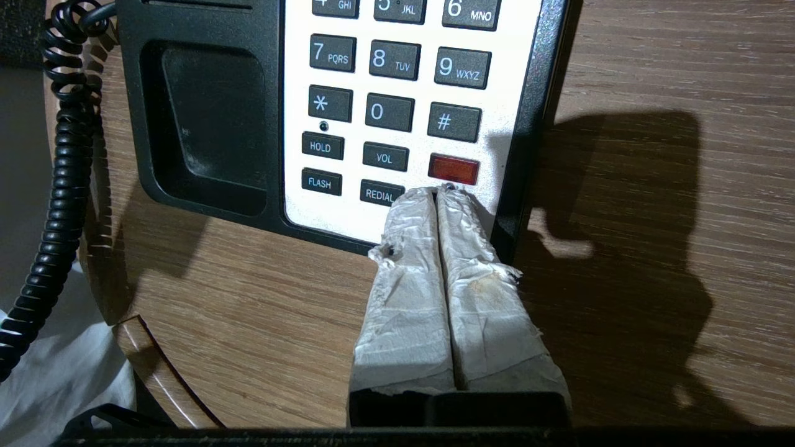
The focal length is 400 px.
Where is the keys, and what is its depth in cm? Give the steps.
Position in the image: (385, 112)
Edges: (366, 109), (412, 115)
Size in pixels = sqrt((412 - 366)^2 + (115 - 109)^2) = 46 px
Physical size ≈ 1.4 cm
Distance from the camera = focal length * physical size / size in pixels = 400 * 1.4 / 46 = 12.2 cm
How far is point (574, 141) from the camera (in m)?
0.136
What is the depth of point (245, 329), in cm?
20.1
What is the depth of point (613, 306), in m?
0.144
